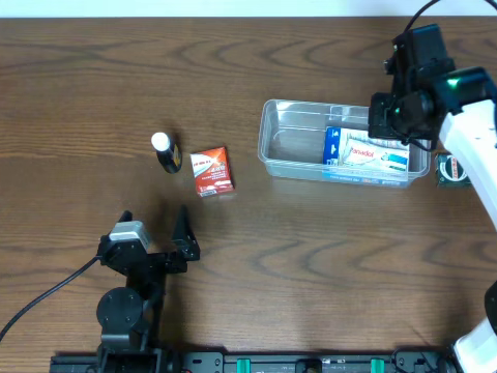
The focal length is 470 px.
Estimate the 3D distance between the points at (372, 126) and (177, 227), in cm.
32.9
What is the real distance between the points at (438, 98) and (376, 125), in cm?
18.4
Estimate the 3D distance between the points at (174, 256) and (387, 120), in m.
0.376
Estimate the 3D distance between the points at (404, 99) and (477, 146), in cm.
19.4
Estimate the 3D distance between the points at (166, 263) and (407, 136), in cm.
41.0
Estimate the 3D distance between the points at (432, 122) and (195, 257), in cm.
40.4
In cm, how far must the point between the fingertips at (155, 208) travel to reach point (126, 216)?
4.7
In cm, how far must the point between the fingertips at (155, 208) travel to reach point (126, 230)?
5.9
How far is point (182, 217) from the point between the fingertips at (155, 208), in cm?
6.3
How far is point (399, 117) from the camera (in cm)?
67.5
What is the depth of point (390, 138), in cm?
72.7
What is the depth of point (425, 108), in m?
0.549
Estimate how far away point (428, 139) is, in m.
0.725
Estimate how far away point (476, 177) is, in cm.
51.2
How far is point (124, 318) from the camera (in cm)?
58.6
